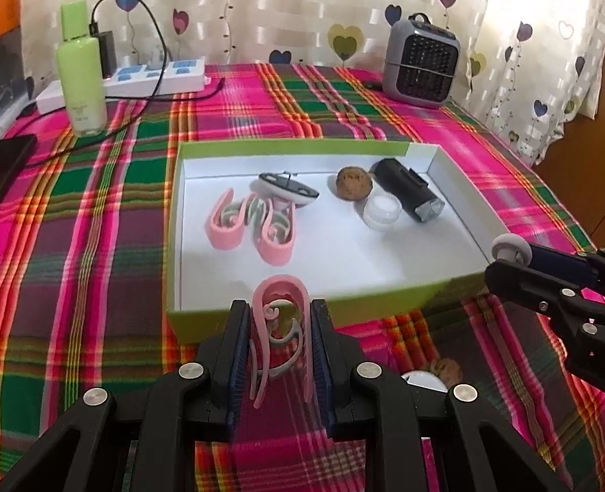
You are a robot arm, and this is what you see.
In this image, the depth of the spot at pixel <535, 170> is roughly 83.9 cm.
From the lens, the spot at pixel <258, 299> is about 11.7 cm away.
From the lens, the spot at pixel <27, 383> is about 11.8 cm away.
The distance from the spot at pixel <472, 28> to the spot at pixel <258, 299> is 69.0 cm.
